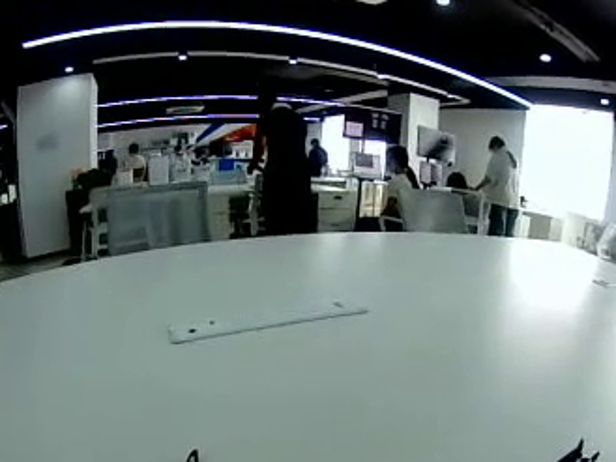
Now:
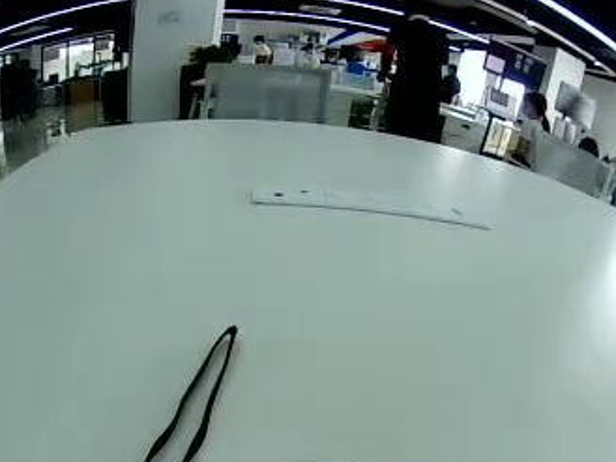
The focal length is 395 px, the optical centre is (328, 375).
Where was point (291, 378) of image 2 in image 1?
out of view
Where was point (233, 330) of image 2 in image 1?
[194, 452]
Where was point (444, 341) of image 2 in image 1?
[347, 418]
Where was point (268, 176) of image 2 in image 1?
[177, 312]
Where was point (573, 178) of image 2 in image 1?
[446, 217]
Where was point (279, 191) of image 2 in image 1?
[192, 327]
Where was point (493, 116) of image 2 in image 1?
[362, 180]
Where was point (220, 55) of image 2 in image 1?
[100, 177]
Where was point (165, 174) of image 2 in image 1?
[93, 326]
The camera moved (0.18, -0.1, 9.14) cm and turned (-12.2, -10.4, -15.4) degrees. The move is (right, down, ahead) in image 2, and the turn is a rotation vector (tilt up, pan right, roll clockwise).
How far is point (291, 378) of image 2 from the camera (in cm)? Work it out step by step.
In image 1: out of view, so can't triangulate
Estimated depth ≈ 21.2 cm
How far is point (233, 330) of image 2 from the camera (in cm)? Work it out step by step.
In image 1: (194, 452)
Lens distortion: too large to triangulate
Estimated depth ≈ 22.0 cm
